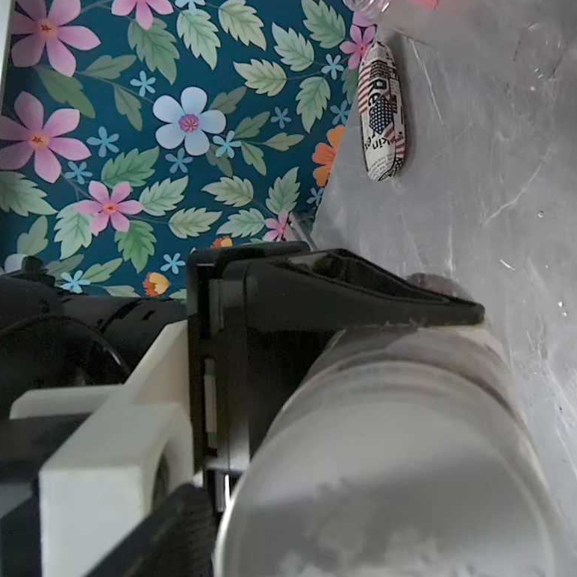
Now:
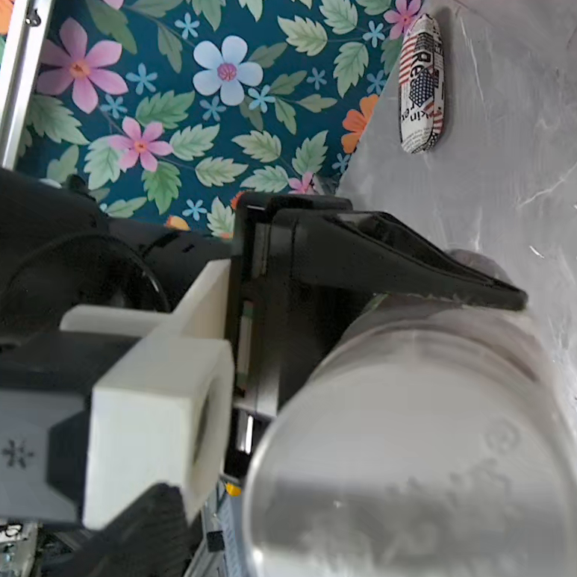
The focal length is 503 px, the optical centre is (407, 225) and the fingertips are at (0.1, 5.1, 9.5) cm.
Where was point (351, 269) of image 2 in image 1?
[305, 310]
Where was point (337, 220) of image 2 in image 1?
[288, 264]
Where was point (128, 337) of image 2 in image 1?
[78, 414]
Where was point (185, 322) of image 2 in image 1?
[137, 390]
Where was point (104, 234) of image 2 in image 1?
[58, 315]
